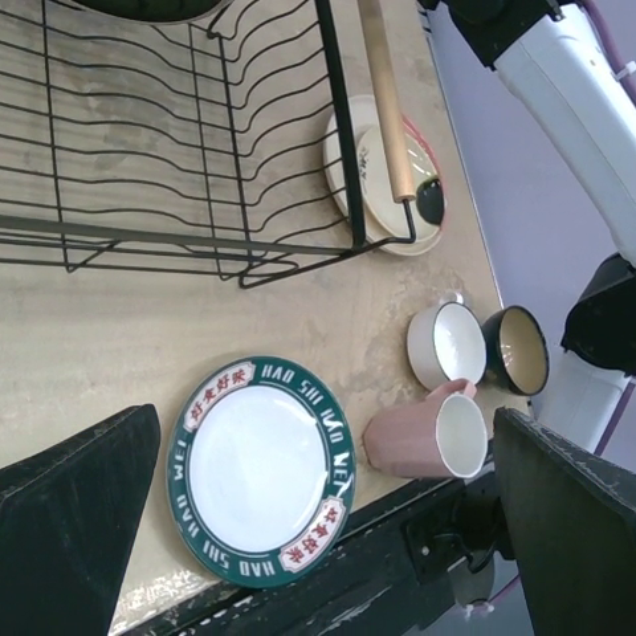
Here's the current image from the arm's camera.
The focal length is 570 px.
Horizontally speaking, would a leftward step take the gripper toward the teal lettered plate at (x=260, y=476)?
yep
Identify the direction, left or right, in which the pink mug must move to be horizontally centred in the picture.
left
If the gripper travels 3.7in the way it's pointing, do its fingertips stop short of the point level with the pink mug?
yep
